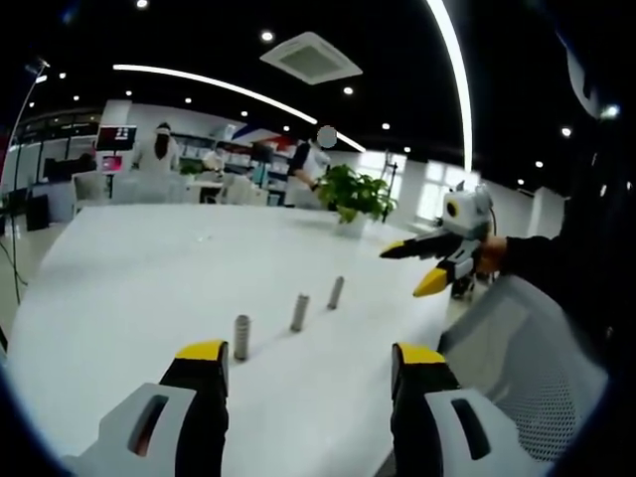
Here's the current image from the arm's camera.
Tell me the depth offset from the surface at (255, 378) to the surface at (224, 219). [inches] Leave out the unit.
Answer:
26
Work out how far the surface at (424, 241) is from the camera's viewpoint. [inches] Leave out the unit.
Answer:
12
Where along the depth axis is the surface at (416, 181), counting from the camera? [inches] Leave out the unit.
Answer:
170
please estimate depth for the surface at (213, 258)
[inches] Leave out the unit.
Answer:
17
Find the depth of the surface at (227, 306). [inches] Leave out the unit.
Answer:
11
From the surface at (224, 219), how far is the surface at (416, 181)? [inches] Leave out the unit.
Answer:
182
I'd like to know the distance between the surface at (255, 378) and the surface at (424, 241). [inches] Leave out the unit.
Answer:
12
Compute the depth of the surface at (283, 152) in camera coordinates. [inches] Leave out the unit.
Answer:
203
